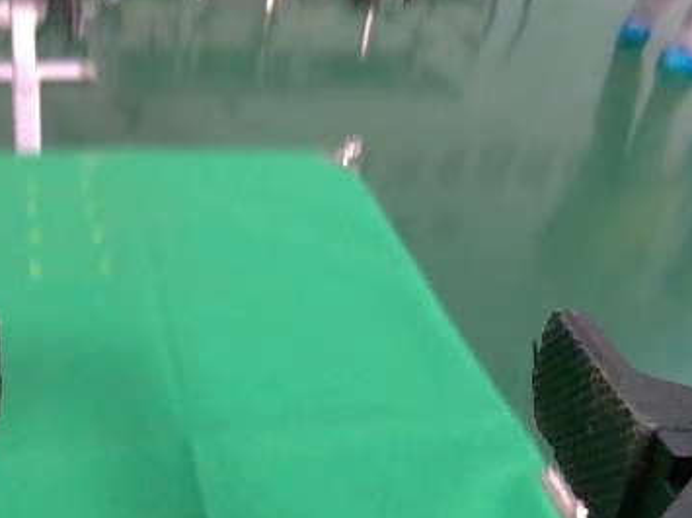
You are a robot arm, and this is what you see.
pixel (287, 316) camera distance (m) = 0.972
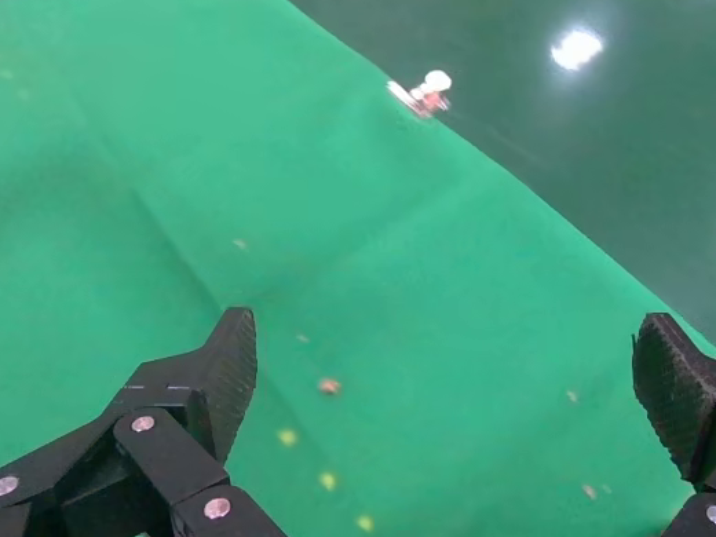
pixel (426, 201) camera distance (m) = 0.635
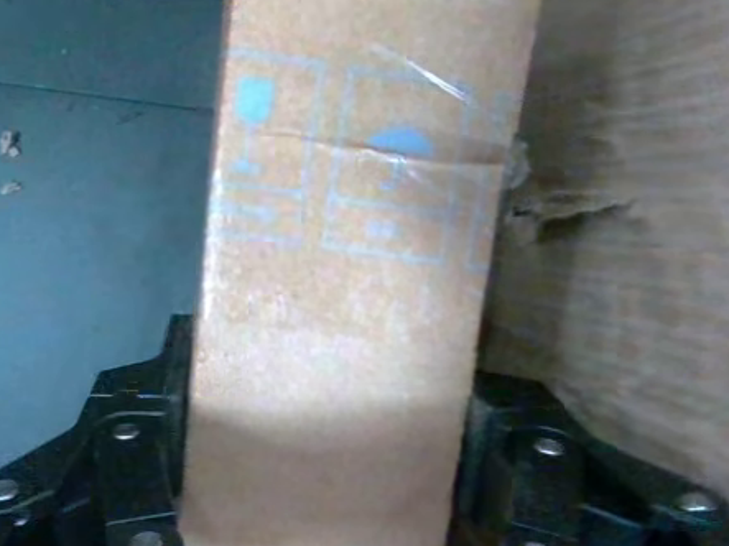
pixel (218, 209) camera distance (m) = 0.119
